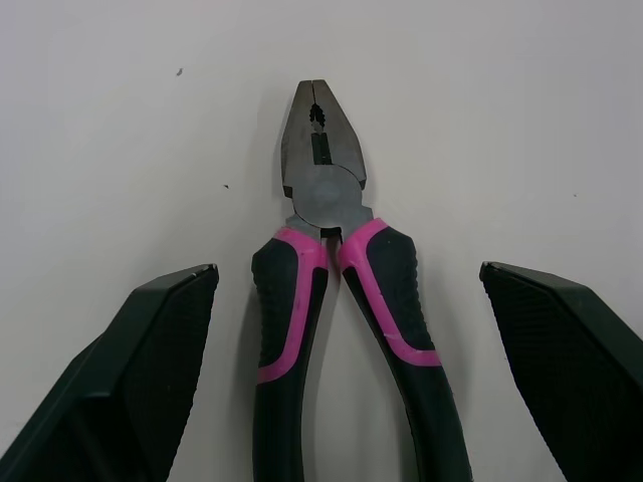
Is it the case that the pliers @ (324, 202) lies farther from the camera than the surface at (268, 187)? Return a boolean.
false

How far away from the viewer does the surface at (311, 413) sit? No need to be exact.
Roughly 12 centimeters.

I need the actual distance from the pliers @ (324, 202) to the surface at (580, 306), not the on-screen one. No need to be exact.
Somewhere around 8 centimeters.

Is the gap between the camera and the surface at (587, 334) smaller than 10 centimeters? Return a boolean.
true

